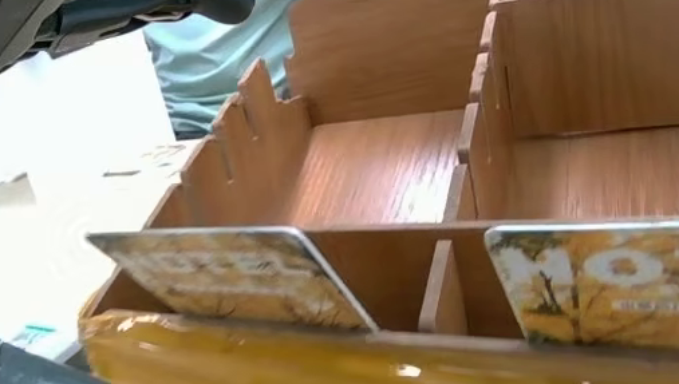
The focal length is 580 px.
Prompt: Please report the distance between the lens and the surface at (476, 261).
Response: 0.130 meters

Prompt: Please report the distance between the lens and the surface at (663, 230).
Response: 0.072 meters

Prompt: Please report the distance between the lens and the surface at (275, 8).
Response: 0.905 meters

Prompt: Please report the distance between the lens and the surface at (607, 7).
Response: 0.183 meters

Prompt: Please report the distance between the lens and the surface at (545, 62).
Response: 0.197 meters

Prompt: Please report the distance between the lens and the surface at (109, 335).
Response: 0.149 meters

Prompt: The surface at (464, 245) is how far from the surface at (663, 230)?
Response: 0.059 meters

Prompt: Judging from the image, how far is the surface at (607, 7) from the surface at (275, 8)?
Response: 0.781 meters

